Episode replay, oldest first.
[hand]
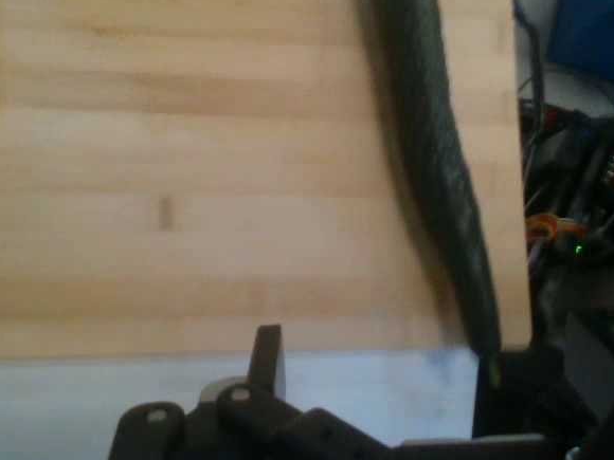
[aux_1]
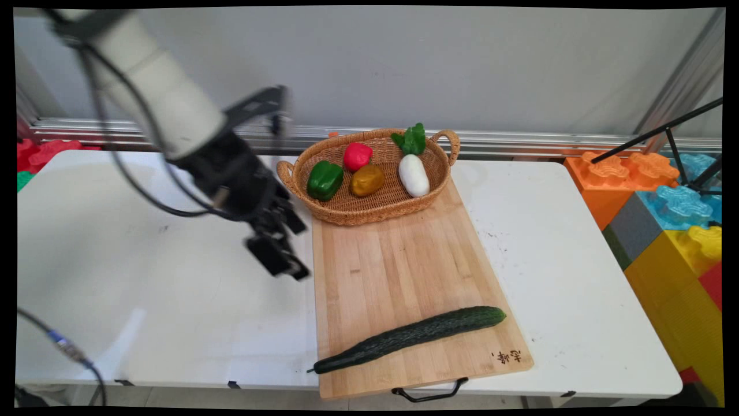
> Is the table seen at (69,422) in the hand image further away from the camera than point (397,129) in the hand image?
no
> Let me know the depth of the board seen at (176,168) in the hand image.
38.0 centimetres
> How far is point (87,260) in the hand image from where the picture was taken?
36.4 centimetres
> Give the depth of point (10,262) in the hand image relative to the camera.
35.7 centimetres
